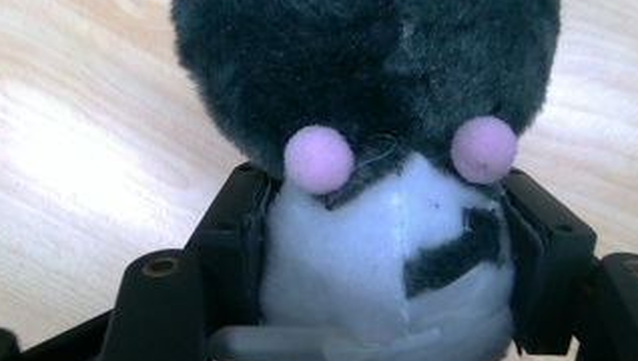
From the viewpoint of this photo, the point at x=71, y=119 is 21.2 cm away.
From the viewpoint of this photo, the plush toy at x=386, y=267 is 7.3 cm away.
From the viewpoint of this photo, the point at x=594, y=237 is 7.3 cm away.
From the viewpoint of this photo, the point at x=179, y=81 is 21.0 cm away.
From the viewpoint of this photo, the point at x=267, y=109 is 7.6 cm away.
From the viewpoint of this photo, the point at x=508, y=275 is 8.1 cm away.
